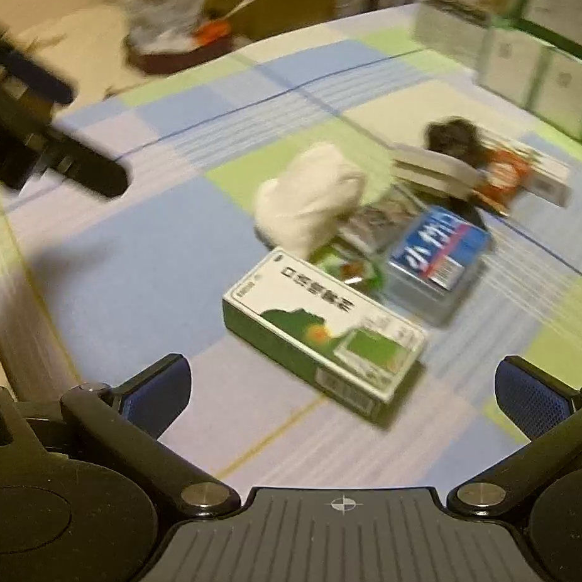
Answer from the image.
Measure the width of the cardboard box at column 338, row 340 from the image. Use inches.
To grasp the cardboard box at column 338, row 340, the gripper must open about 2.4 in.
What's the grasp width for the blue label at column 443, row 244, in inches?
From the image, the width of the blue label at column 443, row 244 is estimated at 1.9 in.
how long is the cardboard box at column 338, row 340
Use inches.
The maximum extent of the cardboard box at column 338, row 340 is roughly 4.4 in.
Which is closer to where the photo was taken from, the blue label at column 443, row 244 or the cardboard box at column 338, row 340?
Comparing the blue label at column 443, row 244 with the cardboard box at column 338, row 340, the nearer to the camera is the cardboard box.
